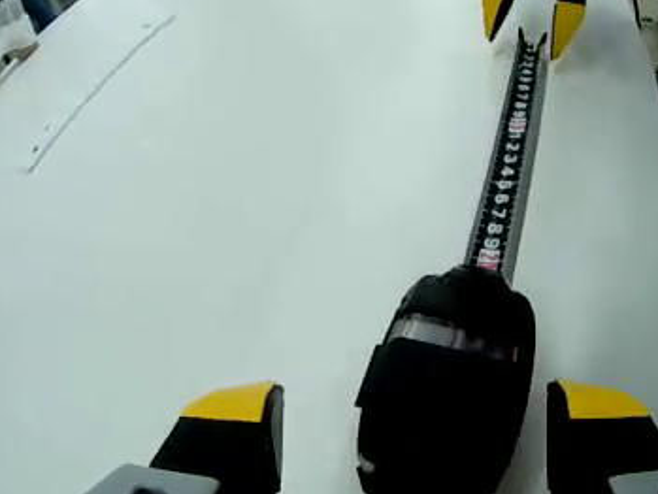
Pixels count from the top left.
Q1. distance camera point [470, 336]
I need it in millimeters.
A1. 94 millimeters.

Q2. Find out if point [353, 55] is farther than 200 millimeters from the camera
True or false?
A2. True.

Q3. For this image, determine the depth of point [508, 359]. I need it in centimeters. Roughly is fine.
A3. 9 centimeters.

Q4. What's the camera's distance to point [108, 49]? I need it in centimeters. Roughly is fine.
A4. 46 centimeters.

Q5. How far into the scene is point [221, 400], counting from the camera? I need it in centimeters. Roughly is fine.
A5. 10 centimeters.

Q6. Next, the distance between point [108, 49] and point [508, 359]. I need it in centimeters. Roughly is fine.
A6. 60 centimeters.

